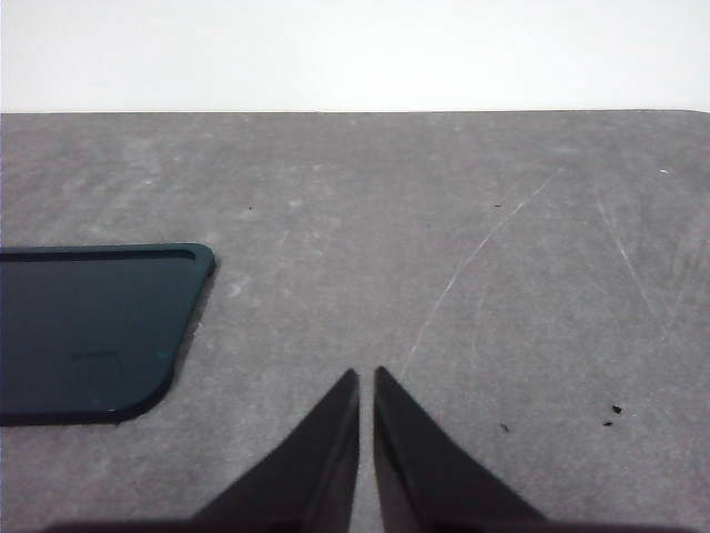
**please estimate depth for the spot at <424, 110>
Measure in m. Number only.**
0.697

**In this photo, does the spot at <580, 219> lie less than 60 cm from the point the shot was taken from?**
yes

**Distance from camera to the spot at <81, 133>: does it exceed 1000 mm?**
no

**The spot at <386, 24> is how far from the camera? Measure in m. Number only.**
0.637

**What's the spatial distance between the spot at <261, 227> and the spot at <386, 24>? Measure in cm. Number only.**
36.4

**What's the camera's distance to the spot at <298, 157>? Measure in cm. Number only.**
55.9

